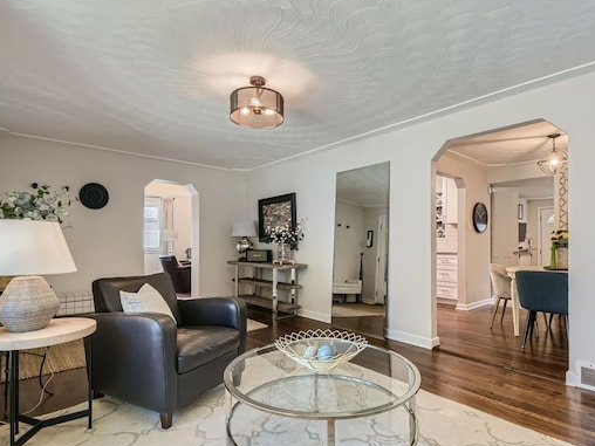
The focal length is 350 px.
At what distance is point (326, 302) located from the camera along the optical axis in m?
4.83

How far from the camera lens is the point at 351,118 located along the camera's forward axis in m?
3.64

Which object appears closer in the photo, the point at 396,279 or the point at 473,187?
the point at 396,279

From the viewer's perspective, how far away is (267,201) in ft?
19.2

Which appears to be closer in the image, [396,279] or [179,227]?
[396,279]

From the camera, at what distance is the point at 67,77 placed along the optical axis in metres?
2.78

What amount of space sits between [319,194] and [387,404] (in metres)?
3.70

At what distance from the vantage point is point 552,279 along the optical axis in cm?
317

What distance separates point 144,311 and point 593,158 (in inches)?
133

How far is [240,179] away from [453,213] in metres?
3.82

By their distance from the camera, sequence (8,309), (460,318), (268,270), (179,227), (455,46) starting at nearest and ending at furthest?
(8,309)
(455,46)
(460,318)
(268,270)
(179,227)

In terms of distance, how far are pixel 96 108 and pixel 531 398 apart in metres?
4.36

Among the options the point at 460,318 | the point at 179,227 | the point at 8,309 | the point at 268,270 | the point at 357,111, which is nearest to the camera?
the point at 8,309

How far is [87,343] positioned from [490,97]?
3579mm

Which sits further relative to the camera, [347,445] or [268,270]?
[268,270]

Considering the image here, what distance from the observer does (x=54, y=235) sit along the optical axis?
193cm

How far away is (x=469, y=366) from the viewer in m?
3.00

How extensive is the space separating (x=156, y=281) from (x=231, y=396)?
1.46 meters

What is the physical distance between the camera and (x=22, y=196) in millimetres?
2127

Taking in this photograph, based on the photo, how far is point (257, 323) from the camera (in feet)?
15.3

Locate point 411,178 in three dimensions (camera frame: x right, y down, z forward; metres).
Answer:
(1.25, -0.48, 3.78)

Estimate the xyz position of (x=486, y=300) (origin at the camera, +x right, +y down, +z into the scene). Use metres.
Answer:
(3.35, 1.37, 6.05)

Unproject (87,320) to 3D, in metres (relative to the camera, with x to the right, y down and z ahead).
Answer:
(-1.27, 0.59, 2.15)
